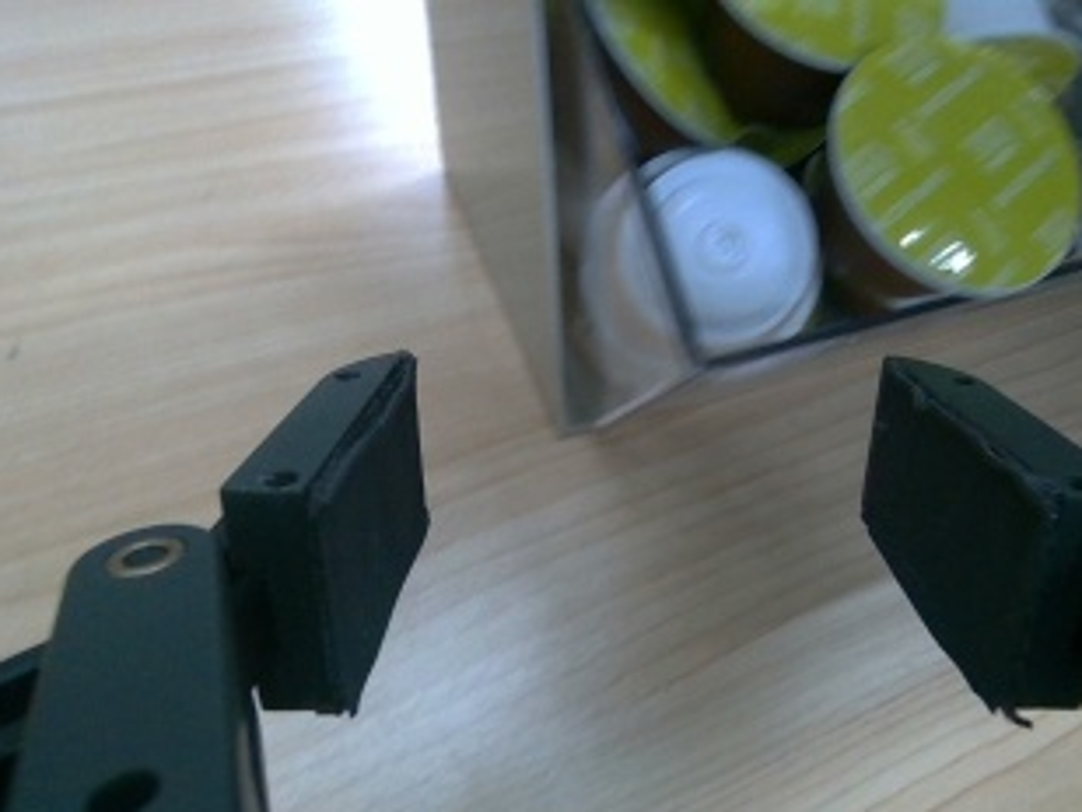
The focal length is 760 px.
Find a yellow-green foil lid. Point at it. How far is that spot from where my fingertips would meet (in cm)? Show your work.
Where the fingertips would meet: pixel (632, 387), depth ≈ 10.8 cm
Yellow-green foil lid: pixel (957, 176), depth ≈ 13.9 cm
Forward = object depth − fingertip depth = 13.9 − 10.8 = 3.1 cm
Right of the fingertips ≈ 6.1 cm
Down from the fingertips ≈ -4.0 cm
Distance = √(forward² + right² + down²) = √(3.1² + 6.1² + (-4.0)²) = 7.9 cm
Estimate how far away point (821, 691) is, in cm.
17.4
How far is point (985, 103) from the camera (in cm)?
14.5
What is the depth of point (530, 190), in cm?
17.4
